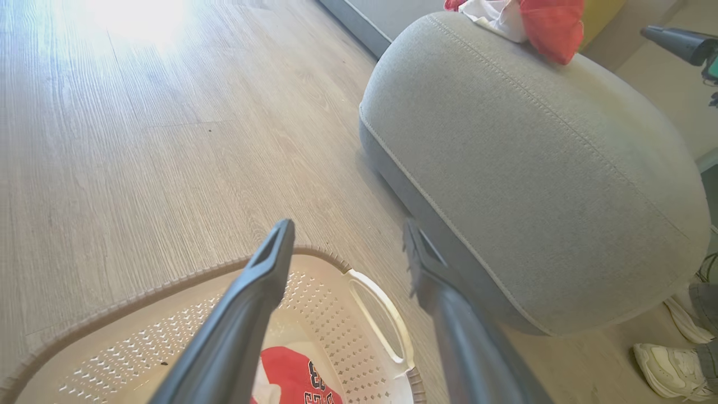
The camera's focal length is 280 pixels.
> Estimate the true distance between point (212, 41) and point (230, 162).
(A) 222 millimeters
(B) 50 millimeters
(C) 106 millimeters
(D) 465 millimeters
(D)
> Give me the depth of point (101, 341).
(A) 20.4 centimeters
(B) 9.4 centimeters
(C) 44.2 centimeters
(A)
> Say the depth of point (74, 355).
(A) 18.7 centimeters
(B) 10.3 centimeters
(A)
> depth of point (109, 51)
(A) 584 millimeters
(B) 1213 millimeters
(A)
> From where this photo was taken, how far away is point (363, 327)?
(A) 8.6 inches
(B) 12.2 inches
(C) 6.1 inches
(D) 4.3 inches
(B)
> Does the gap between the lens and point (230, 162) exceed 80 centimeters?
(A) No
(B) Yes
(A)
